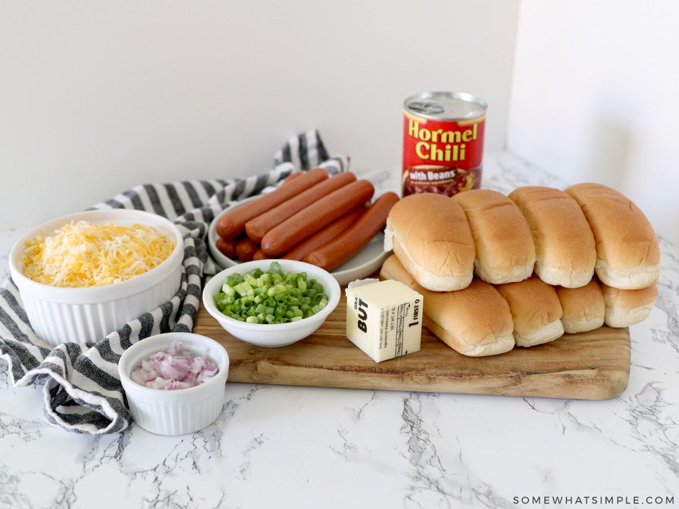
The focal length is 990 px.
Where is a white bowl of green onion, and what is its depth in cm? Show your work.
Pixel: (271, 300)
Endpoints: (203, 302), (339, 298)
Span in the image = sqrt((339 - 203)^2 + (302 - 298)^2) = 136 px
Physical span ≈ 10.3 cm
Depth = focal length * physical span / span in the image = 990 * 10.3 / 136 = 75.0 cm
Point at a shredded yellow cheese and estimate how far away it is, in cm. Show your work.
Pixel: (95, 254)
Endpoints: (24, 262), (175, 244)
Span in the image = sqrt((175 - 24)^2 + (262 - 244)^2) = 152 px
Physical span ≈ 11.7 cm
Depth = focal length * physical span / span in the image = 990 * 11.7 / 152 = 76.2 cm
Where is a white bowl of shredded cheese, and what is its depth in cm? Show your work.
Pixel: (95, 272)
Endpoints: (20, 295), (183, 245)
Span in the image = sqrt((183 - 20)^2 + (295 - 245)^2) = 170 px
Physical span ≈ 13.1 cm
Depth = focal length * physical span / span in the image = 990 * 13.1 / 170 = 76.3 cm
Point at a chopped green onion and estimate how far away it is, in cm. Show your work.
Pixel: (271, 296)
Endpoints: (214, 298), (326, 295)
Span in the image = sqrt((326 - 214)^2 + (298 - 295)^2) = 112 px
Physical span ≈ 8.6 cm
Depth = focal length * physical span / span in the image = 990 * 8.6 / 112 = 76.0 cm
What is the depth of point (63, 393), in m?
0.710
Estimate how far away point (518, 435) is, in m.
0.696
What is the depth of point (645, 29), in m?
0.894
